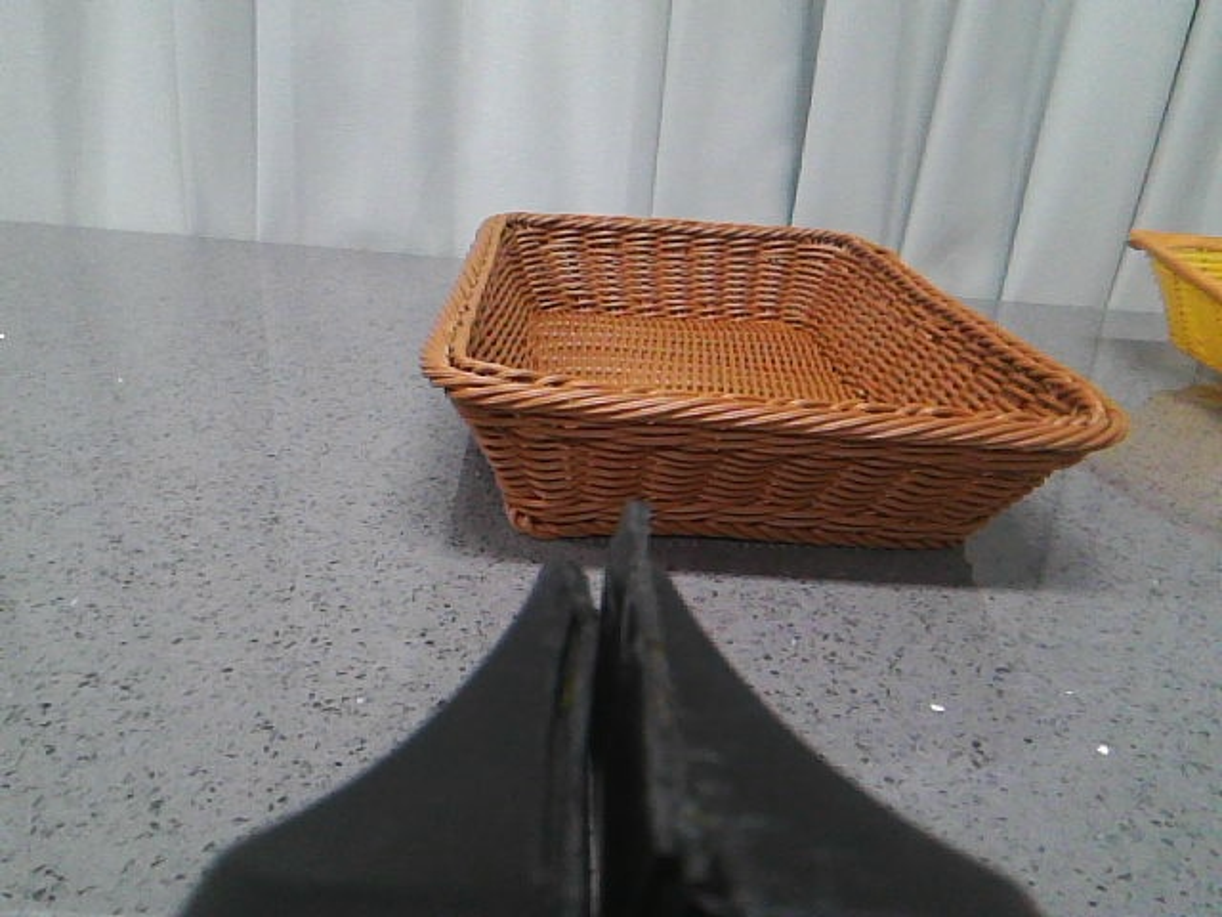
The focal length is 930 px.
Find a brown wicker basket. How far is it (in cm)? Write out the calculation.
Pixel: (766, 469)
Opposite edges: (422, 372), (1101, 391)
Span in the image = √((1101 - 422)² + (391 - 372)²) = 679 px
True span ≈ 24.0 cm
Distance from the camera = focal length × true span / span in the image = 930 × 24.0 / 679 = 32.9 cm
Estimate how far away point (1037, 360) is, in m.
0.378
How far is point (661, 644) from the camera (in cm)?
8.6
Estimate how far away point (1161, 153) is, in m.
0.761
